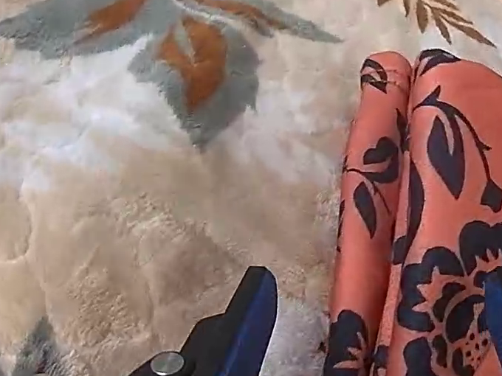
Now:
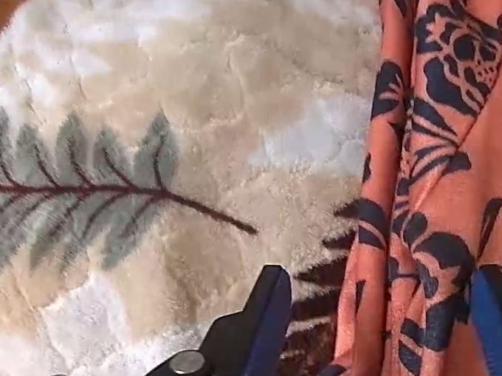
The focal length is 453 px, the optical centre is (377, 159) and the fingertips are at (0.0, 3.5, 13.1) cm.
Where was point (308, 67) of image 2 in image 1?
[244, 257]
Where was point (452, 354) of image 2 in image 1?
out of view
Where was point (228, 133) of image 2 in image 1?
[130, 356]
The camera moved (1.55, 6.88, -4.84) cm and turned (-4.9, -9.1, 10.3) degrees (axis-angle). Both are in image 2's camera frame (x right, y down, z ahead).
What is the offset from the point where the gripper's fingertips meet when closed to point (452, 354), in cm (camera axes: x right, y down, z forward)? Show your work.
Match in image 1: out of view, so can't triangulate
Depth ≈ 11.9 cm
Right of the camera ≈ 2.1 cm
Down from the camera ≈ 5.5 cm
From the fingertips = (right, down, depth) - fingertips = (2.1, 5.5, 11.9) - (0.0, 3.5, 13.1) = (2.1, 2.0, -1.2) cm
Would closing now pinch that exact spot? maybe
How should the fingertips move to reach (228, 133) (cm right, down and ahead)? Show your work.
Match in image 1: (130, 356)
Lens distortion: too large to triangulate
Depth ≈ 17.3 cm
Right of the camera ≈ -5.9 cm
Down from the camera ≈ -1.0 cm
From the fingertips = (right, down, depth) - fingertips = (-5.9, -1.0, 17.3) - (0.0, 3.5, 13.1) = (-5.9, -4.5, 4.2) cm
Would closing now pinch that exact spot? no
